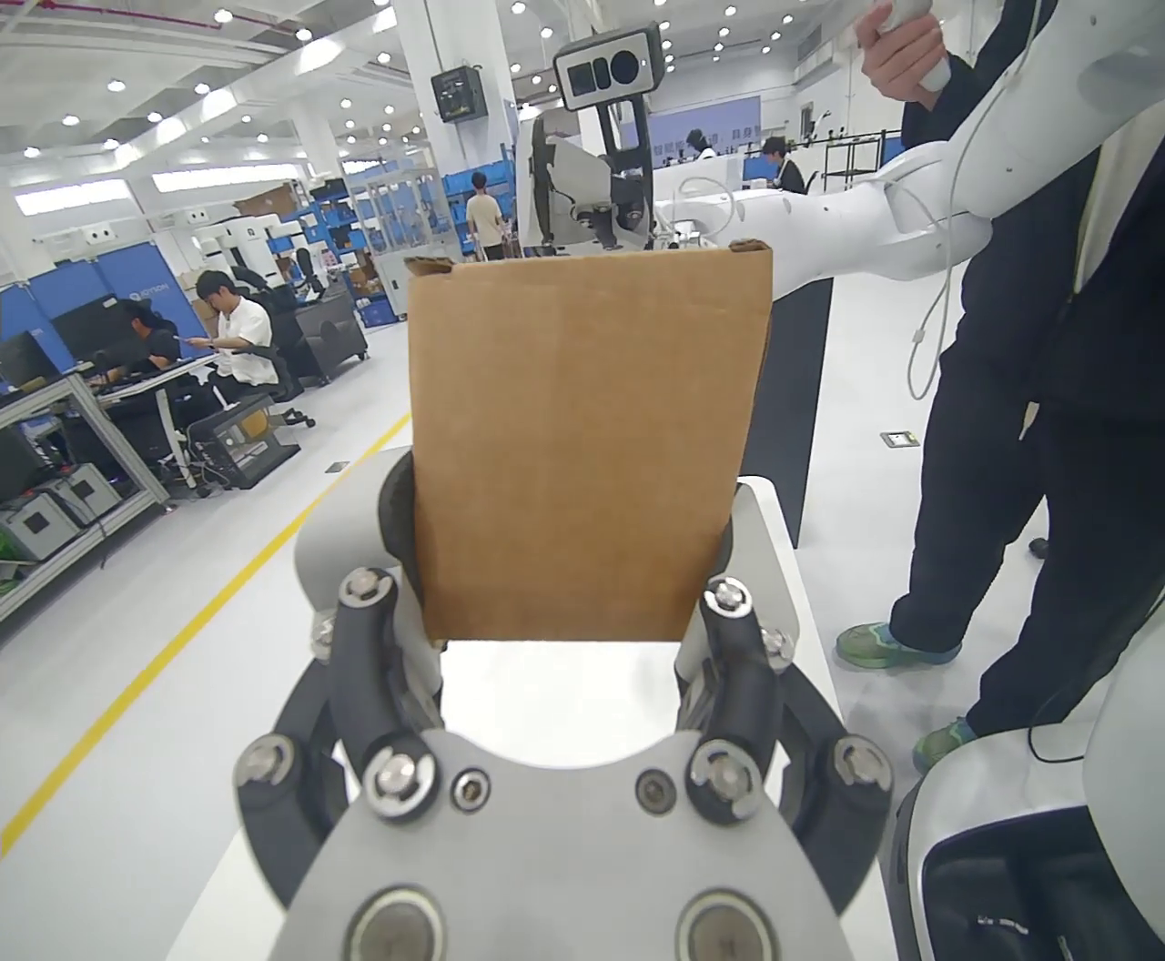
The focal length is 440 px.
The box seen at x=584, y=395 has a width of 8 cm.
